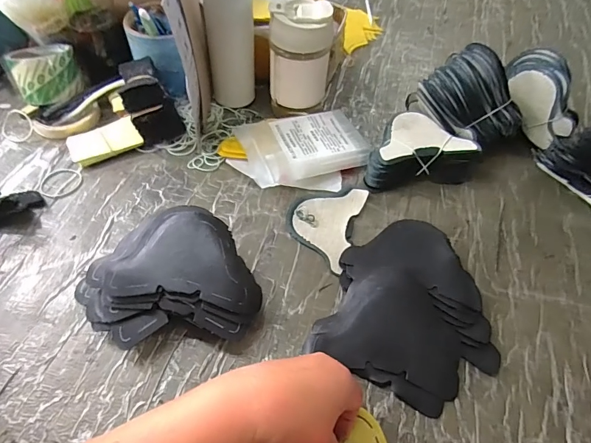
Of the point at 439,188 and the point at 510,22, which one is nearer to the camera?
the point at 439,188

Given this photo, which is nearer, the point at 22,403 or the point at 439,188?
the point at 22,403

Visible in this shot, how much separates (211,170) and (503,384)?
41.4 centimetres

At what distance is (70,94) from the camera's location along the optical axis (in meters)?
0.561

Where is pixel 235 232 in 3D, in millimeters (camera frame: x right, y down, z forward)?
(-71, 13, 466)

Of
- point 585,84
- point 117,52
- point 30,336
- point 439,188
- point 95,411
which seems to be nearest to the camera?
point 95,411

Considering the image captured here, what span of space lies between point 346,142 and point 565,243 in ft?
0.969

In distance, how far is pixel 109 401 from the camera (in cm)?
35.0

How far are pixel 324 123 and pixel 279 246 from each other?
0.200m

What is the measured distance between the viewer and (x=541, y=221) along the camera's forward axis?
491mm

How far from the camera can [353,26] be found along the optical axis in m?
0.736

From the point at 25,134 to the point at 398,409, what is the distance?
586mm

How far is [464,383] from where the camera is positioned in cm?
37.2

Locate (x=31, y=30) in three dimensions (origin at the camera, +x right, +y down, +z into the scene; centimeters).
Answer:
(-38.2, -27.6, 56.0)

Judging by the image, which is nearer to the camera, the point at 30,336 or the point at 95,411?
the point at 95,411

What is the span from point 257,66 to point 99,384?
0.464m

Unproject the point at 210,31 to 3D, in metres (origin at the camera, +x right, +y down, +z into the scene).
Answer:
(-0.111, -0.248, 0.506)

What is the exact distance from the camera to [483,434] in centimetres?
34.4

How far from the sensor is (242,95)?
589 millimetres

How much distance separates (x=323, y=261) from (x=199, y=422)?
0.235 metres

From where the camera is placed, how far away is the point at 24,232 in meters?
0.448

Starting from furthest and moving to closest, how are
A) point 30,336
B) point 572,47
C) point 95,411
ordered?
point 572,47 > point 30,336 > point 95,411

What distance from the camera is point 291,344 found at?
39.0 cm
